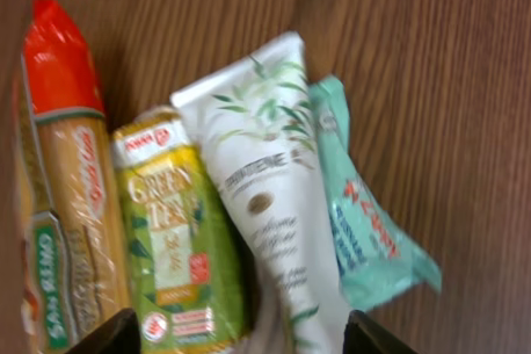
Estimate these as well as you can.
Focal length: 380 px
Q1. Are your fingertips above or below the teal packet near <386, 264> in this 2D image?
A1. below

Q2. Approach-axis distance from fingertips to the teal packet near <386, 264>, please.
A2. approximately 0.098 metres

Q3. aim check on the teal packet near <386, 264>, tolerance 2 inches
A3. nope

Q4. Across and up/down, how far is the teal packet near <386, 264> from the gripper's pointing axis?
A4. right by 0.079 metres and down by 0.048 metres

